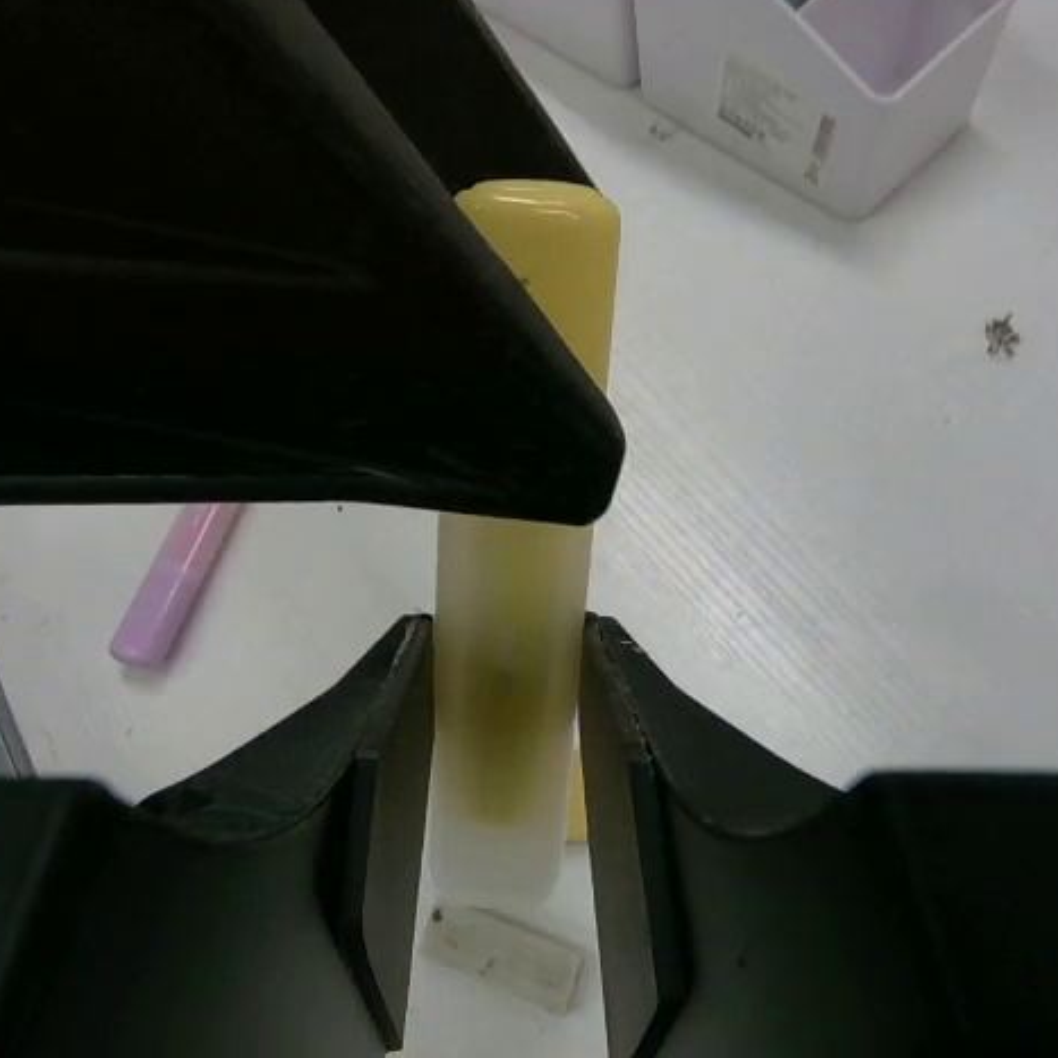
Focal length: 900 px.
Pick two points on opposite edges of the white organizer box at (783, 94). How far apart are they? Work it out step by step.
Real size ≈ 15.6 cm
Opposite edges: (644, 94), (977, 94)
Size in pixels = 977 − 644 = 333 px
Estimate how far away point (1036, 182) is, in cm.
40.9
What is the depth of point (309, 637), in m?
0.372
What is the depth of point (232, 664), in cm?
37.2
